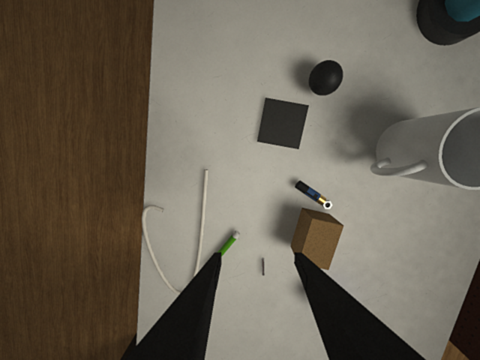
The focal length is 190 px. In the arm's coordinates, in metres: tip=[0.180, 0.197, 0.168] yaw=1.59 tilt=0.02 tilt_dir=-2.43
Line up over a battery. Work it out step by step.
Battery: pixel (310, 193)
Going straight down, the gripper lands at: (252, 204)
Offset right in the image ≈ 0.089 m
Offset up in the image ≈ 0.021 m
Image right, in the arm's axes = (cos(yaw), sin(yaw)) = (cos(1.59), sin(1.59)) = (-0.019, 1.000)
Image up, in the arm's axes = (-sin(yaw), cos(yaw)) = (-1.000, -0.019)
Move = offset right · image right + offset up · image up = 0.089 · (-0.019, 1.000) + 0.021 · (-1.000, -0.019) = (-0.023, 0.089) m
New position = tip + move = (0.180, 0.197) + (-0.023, 0.089) = (0.157, 0.286) m
Distance to move = √((-0.023)² + 0.089²) = 0.092 m
Lined up to begin with (within 0.02 m)? 0.092 ≥ 0.02, so no
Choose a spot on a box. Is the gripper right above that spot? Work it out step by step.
Box: pixel (316, 236)
Going straight down, the gripper lands at: (252, 204)
Offset right in the image ≈ 0.088 m
Offset up in the image ≈ -0.033 m
Image right, in the arm's axes = (cos(yaw), sin(yaw)) = (cos(1.59), sin(1.59)) = (-0.019, 1.000)
Image up, in the arm's axes = (-sin(yaw), cos(yaw)) = (-1.000, -0.019)
Move = offset right · image right + offset up · image up = 0.088 · (-0.019, 1.000) + (-0.033) · (-1.000, -0.019) = (0.031, 0.089) m
New position = tip + move = (0.180, 0.197) + (0.031, 0.089) = (0.211, 0.286) m
Distance to move = √(0.031² + 0.089²) = 0.094 m
Lined up (within 0.02 m)? 0.094 ≥ 0.02, so no
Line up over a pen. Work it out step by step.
Pen: pixel (229, 242)
Going straight down, the gripper lands at: (252, 204)
Offset right in the image ≈ -0.039 m
Offset up in the image ≈ -0.063 m
Image right, in the arm's axes = (cos(yaw), sin(yaw)) = (cos(1.59), sin(1.59)) = (-0.019, 1.000)
Image up, in the arm's axes = (-sin(yaw), cos(yaw)) = (-1.000, -0.019)
Move = offset right · image right + offset up · image up = -0.039 · (-0.019, 1.000) + (-0.063) · (-1.000, -0.019) = (0.064, -0.038) m
New position = tip + move = (0.180, 0.197) + (0.064, -0.038) = (0.244, 0.159) m
Distance to move = √(0.064² + (-0.038)²) = 0.074 m
Lined up to begin with (within 0.02 m)? 0.074 ≥ 0.02, so no
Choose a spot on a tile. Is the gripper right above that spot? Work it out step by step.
Tile: pixel (282, 123)
Going straight down, the gripper lands at: (252, 204)
Offset right in the image ≈ 0.044 m
Offset up in the image ≈ 0.127 m
Image right, in the arm's axes = (cos(yaw), sin(yaw)) = (cos(1.59), sin(1.59)) = (-0.019, 1.000)
Image up, in the arm's axes = (-sin(yaw), cos(yaw)) = (-1.000, -0.019)
Move = offset right · image right + offset up · image up = 0.044 · (-0.019, 1.000) + 0.127 · (-1.000, -0.019) = (-0.128, 0.042) m
New position = tip + move = (0.180, 0.197) + (-0.128, 0.042) = (0.052, 0.239) m
Distance to move = √((-0.128)² + 0.042²) = 0.135 m
Lined up (within 0.02 m)? 0.135 ≥ 0.02, so no
